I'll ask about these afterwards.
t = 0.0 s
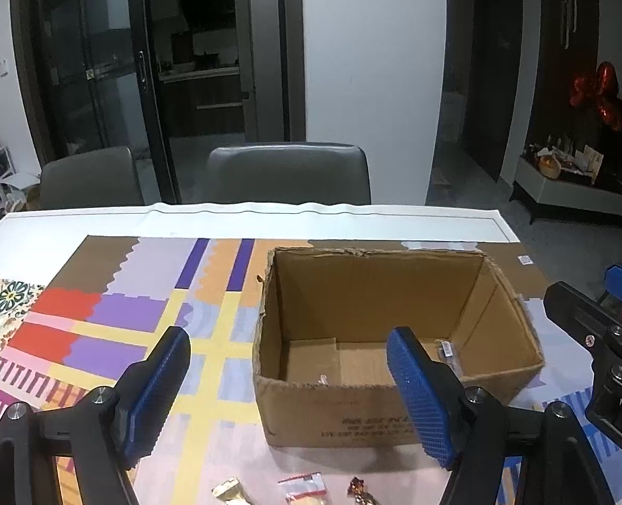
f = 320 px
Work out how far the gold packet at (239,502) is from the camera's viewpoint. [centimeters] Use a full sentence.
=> In camera coordinates, the gold packet at (239,502) has a depth of 23.4 centimeters.
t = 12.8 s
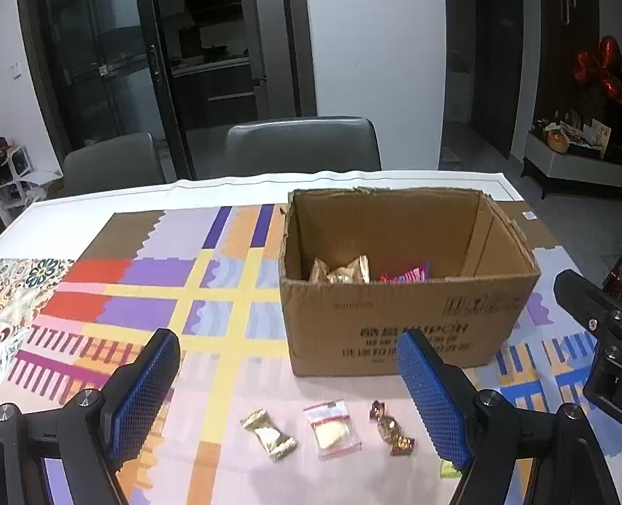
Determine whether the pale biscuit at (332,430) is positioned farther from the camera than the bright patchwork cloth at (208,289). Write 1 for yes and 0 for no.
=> 0
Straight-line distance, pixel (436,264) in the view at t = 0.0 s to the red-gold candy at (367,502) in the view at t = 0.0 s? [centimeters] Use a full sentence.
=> From pixel (436,264) in the view at t = 0.0 s to the red-gold candy at (367,502) in the view at t = 0.0 s it is 24.6 centimeters.
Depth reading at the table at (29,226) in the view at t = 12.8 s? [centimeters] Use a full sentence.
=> The z-distance from the camera to the table at (29,226) in the view at t = 12.8 s is 67.0 centimeters.
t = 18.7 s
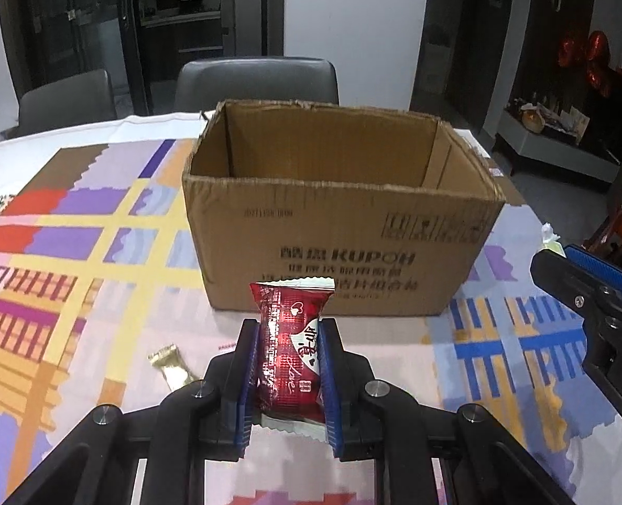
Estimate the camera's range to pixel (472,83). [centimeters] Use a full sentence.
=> The estimated depth of pixel (472,83) from the camera is 252.7 centimeters.
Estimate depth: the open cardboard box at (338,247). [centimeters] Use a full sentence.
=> Along the camera's viewing axis, the open cardboard box at (338,247) is 23.1 centimeters out.
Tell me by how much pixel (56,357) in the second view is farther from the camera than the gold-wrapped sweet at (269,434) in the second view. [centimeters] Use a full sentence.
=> The range offset of pixel (56,357) in the second view beyond the gold-wrapped sweet at (269,434) in the second view is 6.8 centimeters.
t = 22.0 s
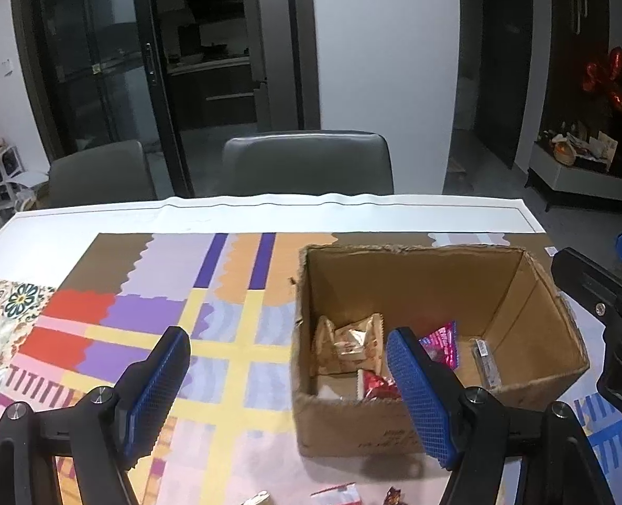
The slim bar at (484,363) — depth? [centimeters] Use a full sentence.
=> The estimated depth of the slim bar at (484,363) from the camera is 31.3 centimeters.
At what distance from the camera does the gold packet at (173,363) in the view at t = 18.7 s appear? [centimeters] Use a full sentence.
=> The range from the camera to the gold packet at (173,363) in the view at t = 18.7 s is 25.2 centimeters.
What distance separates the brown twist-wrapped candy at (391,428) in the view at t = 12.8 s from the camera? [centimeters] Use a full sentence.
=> The distance between the lens and the brown twist-wrapped candy at (391,428) in the view at t = 12.8 s is 27.0 centimeters.
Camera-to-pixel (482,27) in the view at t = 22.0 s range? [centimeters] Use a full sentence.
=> The distance between the camera and pixel (482,27) in the view at t = 22.0 s comes out to 236.9 centimeters.
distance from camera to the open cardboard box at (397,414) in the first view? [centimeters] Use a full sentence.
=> From where the picture was taken, the open cardboard box at (397,414) in the first view is about 22.5 centimeters away.
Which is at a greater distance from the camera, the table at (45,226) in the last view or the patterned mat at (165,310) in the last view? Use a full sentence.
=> From the camera's viewpoint, the farther of the table at (45,226) in the last view and the patterned mat at (165,310) in the last view is the table.
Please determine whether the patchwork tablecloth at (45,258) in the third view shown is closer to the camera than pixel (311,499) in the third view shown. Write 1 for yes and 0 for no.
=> 0
